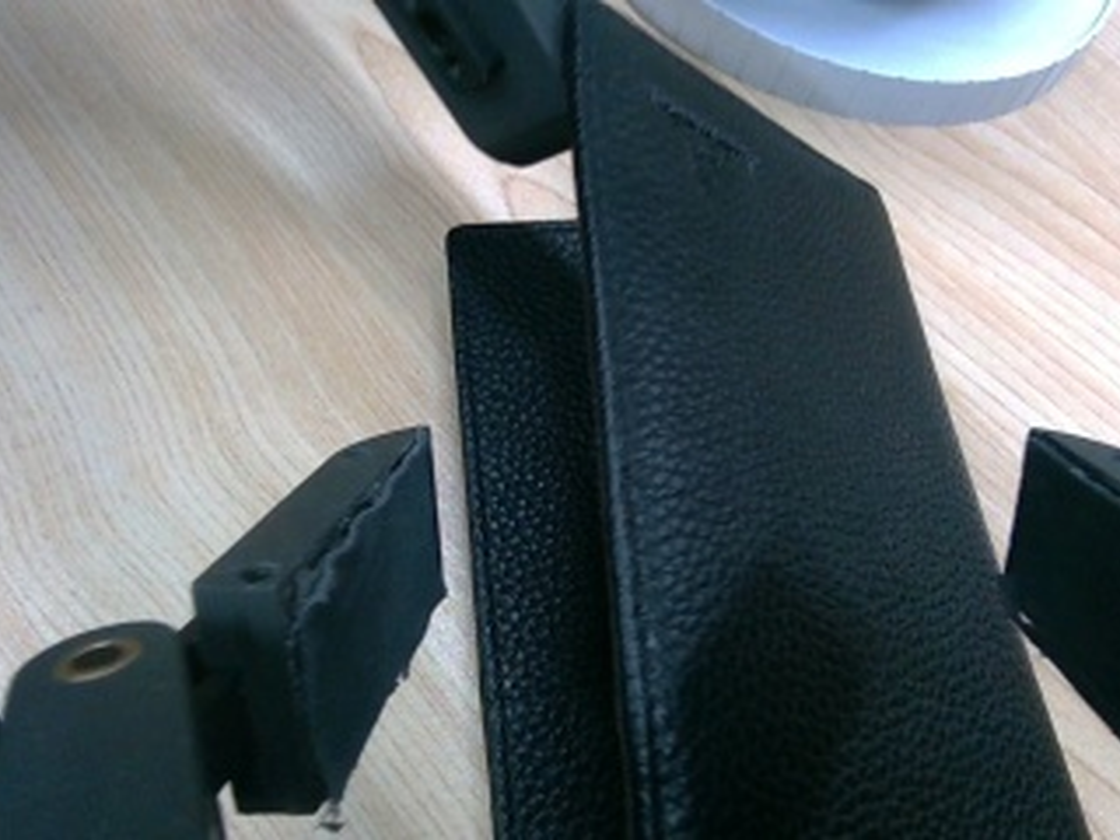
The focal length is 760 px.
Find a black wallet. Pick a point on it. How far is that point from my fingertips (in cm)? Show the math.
Where the fingertips would meet: pixel (716, 463), depth ≈ 11.2 cm
Black wallet: pixel (757, 680), depth ≈ 9.6 cm
Ahead = object depth − fingertip depth = 9.6 − 11.2 = -1.6 cm
Right of the fingertips ≈ 0.4 cm
Down from the fingertips ≈ 2.6 cm
Straight-line distance = √(ahead² + right² + down²) = √((-1.6)² + 0.4² + 2.6²) = 3.1 cm
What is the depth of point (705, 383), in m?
0.110
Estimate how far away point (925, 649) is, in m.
0.114
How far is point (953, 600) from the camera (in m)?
0.117
